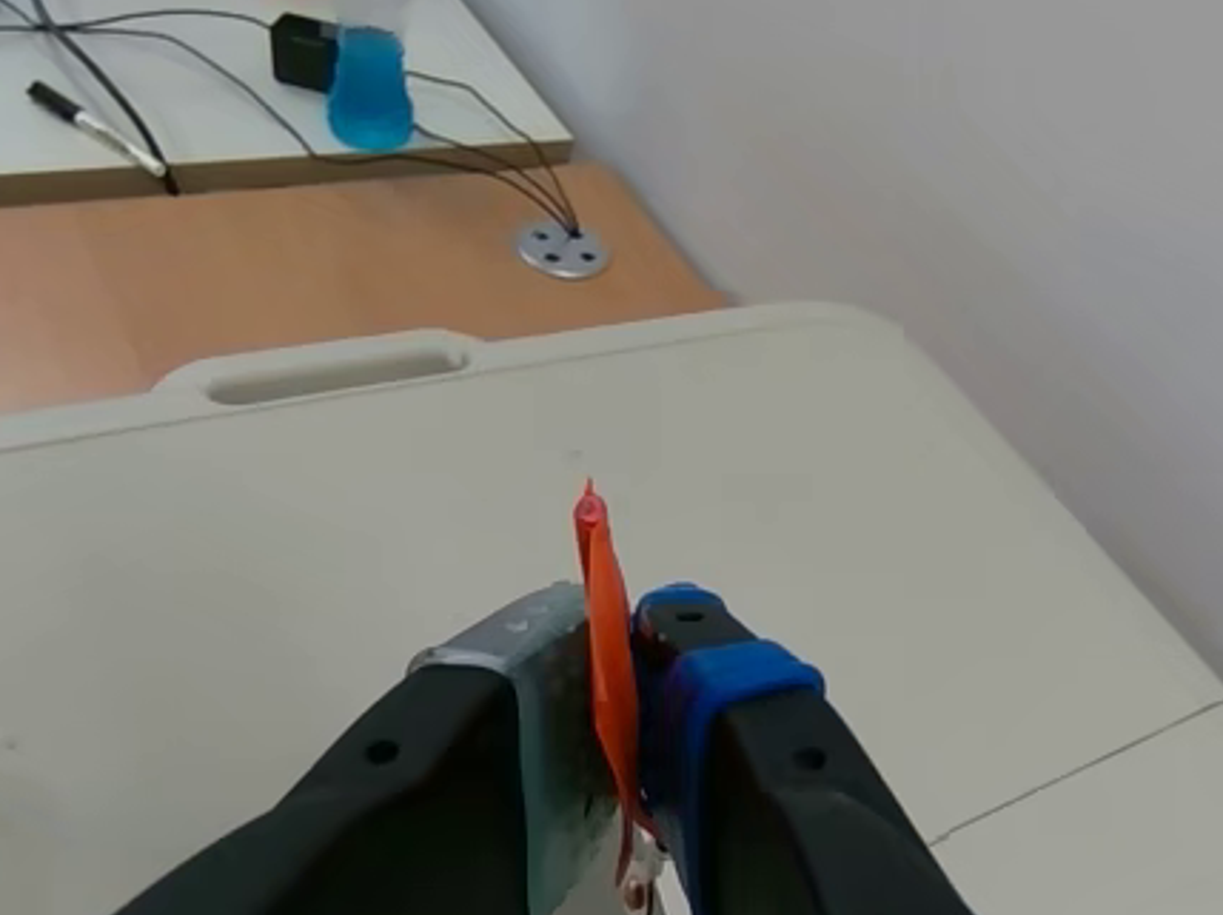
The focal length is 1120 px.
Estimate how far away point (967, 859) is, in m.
0.370
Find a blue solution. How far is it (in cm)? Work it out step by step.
Pixel: (369, 98)
Edge pixels: (332, 88), (406, 88)
Span in pixels = 406 − 332 = 74 px
True span ≈ 5.7 cm
Distance from the camera = focal length × true span ÷ span in pixels = 1120 × 5.7 ÷ 74 = 86.3 cm
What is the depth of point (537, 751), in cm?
10.8
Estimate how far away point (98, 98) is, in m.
0.841
